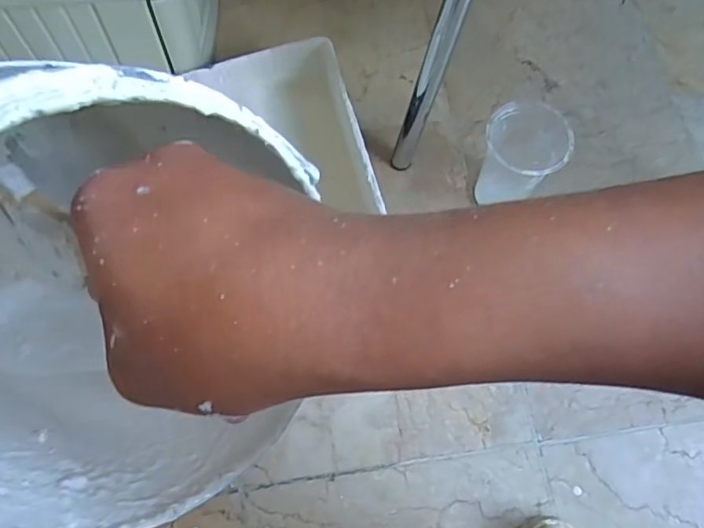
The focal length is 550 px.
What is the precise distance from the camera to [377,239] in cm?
14.5

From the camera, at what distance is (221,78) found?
25.65 inches

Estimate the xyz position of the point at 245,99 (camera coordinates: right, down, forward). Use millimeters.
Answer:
(-129, -199, 667)

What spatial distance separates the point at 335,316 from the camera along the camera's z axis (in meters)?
0.138

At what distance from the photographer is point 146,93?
0.181 m

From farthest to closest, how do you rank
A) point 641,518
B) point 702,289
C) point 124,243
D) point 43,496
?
point 641,518
point 43,496
point 124,243
point 702,289

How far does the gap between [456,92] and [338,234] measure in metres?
0.631

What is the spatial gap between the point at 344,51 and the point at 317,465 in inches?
20.65

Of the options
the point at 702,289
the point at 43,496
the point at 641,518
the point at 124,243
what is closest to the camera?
the point at 702,289

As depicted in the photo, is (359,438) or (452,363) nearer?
(452,363)

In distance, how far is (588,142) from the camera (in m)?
0.697

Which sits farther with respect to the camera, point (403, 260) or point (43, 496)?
point (43, 496)

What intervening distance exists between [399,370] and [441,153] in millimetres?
581

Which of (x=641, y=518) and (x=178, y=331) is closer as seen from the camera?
(x=178, y=331)

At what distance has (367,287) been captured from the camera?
0.453ft

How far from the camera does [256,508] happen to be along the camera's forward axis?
1.766ft

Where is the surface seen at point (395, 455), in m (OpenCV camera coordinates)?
(0.044, 0.194, 0.560)

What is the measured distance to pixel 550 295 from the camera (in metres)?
0.130

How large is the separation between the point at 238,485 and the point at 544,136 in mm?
479

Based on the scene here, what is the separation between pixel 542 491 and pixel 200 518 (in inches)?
13.30

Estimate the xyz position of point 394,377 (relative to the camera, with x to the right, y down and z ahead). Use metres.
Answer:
(0.011, 0.029, 0.139)

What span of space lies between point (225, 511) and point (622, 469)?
40.0 cm

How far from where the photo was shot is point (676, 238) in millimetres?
134
